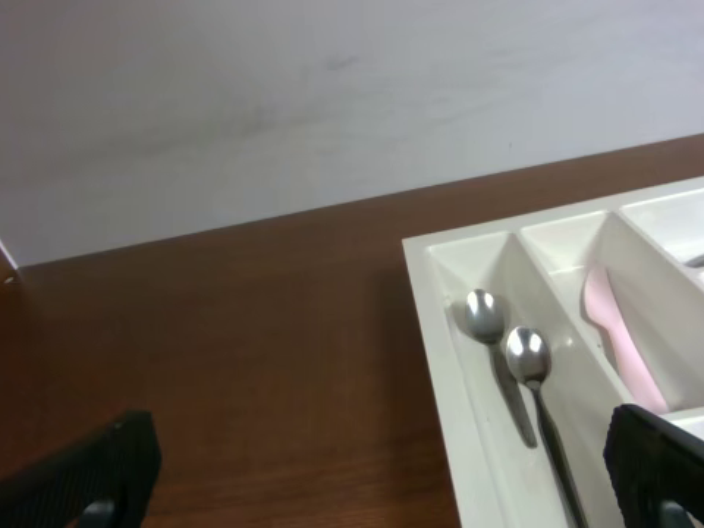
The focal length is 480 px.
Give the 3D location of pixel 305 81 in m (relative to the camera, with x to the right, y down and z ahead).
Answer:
(-0.052, -0.211, 0.556)

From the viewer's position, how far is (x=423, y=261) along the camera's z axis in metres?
0.380

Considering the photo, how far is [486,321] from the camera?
0.347 m

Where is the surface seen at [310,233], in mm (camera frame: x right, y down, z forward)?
(-48, -36, 572)

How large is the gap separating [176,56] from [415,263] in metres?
0.382

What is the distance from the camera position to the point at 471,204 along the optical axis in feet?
1.768

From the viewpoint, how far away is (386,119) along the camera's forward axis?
1.874 ft

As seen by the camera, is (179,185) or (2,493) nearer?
(2,493)

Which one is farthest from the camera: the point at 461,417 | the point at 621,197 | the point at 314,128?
the point at 314,128

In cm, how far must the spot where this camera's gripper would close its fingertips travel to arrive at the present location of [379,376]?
25.7

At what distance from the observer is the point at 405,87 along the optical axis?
553 millimetres

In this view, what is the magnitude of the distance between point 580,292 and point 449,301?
0.103 m

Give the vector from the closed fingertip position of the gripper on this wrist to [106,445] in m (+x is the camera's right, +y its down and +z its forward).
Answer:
(-0.047, -0.004, -0.013)

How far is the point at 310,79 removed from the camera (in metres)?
0.554

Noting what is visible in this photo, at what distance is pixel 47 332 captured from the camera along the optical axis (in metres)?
0.521

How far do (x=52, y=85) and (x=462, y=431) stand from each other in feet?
1.977

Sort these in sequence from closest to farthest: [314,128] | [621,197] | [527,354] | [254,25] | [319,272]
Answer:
[527,354] < [621,197] < [319,272] < [254,25] < [314,128]

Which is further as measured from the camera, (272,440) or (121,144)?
(121,144)

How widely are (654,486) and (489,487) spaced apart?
14.1 cm

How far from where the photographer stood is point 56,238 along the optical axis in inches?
26.10

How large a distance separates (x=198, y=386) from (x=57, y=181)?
400mm

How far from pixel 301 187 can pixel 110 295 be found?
25.5 centimetres

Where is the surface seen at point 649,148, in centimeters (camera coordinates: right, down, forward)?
(36.5, -14.2, 55.7)

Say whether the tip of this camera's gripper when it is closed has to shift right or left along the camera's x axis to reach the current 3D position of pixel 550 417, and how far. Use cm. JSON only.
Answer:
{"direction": "right", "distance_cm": 11.6}

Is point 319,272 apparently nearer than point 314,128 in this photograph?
Yes

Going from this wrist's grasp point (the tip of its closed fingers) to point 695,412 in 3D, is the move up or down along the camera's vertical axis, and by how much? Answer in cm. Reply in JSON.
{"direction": "down", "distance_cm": 3.6}

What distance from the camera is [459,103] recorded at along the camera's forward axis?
21.95 inches
